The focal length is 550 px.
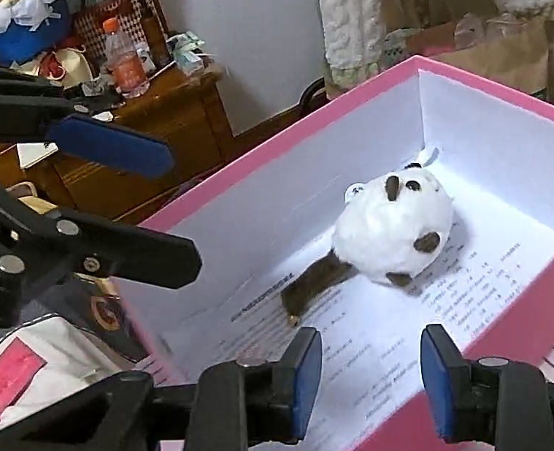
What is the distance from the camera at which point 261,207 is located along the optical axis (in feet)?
1.259

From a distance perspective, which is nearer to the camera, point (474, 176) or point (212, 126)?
point (474, 176)

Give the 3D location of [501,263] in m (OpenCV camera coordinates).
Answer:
(0.160, 0.028, 0.364)

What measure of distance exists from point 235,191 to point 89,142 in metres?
0.152

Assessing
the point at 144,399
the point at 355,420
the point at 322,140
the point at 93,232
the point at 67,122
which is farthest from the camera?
the point at 322,140

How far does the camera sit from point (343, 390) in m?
0.329

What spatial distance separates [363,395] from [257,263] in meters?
0.131

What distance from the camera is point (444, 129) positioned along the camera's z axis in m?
0.416

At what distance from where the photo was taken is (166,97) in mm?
1055

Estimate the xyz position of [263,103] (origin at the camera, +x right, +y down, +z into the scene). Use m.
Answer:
(-0.044, -0.361, 1.593)

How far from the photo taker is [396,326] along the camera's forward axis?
1.158 feet

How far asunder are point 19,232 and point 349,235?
0.825ft

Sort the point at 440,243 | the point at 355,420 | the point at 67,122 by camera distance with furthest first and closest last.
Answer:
the point at 440,243 > the point at 355,420 > the point at 67,122

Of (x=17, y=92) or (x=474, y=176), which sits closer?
(x=17, y=92)

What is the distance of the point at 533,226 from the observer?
37.8 centimetres

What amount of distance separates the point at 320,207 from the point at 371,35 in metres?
0.639

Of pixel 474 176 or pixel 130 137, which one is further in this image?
pixel 474 176

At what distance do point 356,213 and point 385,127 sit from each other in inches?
3.71

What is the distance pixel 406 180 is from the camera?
0.349 metres

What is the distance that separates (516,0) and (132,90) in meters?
0.836

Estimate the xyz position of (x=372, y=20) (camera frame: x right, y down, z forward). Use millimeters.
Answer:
(165, -372, 928)

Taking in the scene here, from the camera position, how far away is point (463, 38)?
1060 mm

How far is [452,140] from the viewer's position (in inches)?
16.37
